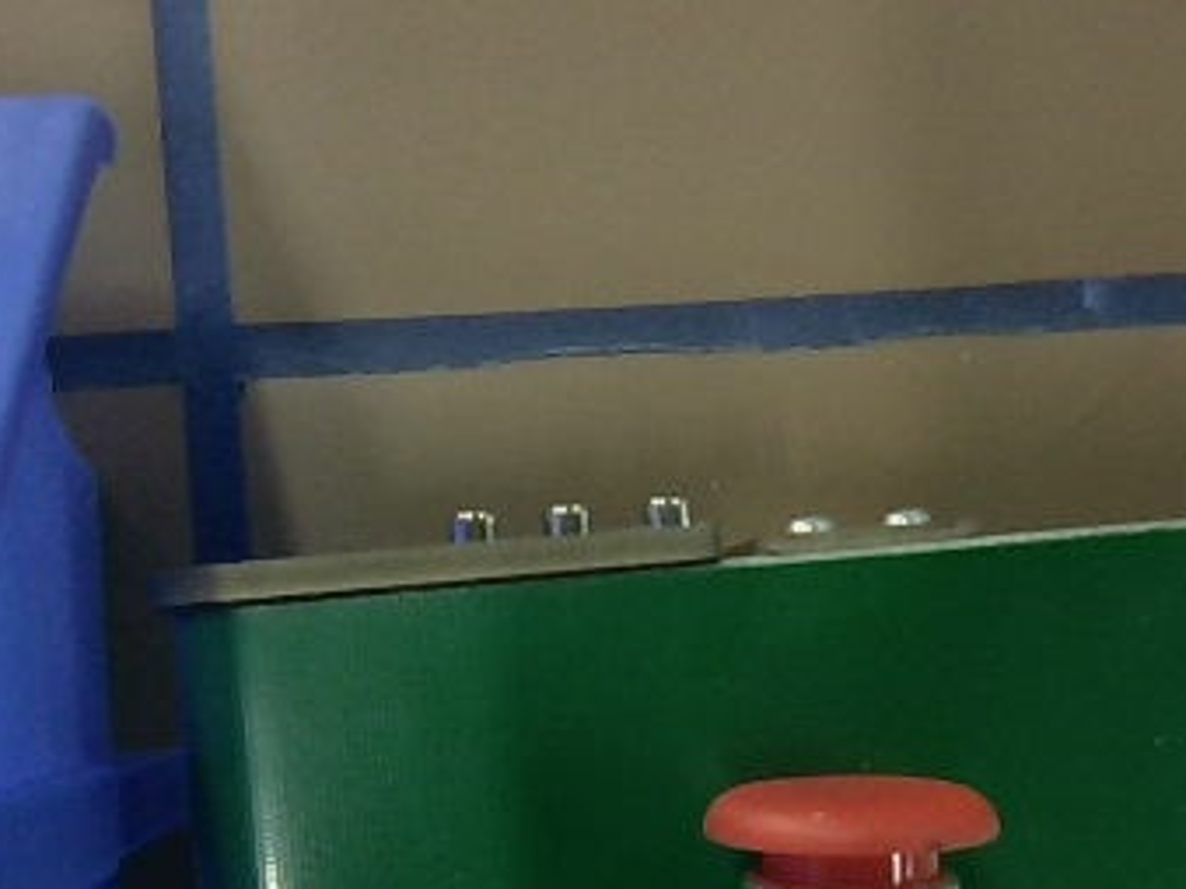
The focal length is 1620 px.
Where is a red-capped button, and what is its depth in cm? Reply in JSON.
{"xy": [827, 831], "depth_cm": 21.5}
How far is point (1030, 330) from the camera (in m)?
0.305
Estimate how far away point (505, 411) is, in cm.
29.5
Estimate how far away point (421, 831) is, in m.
0.224
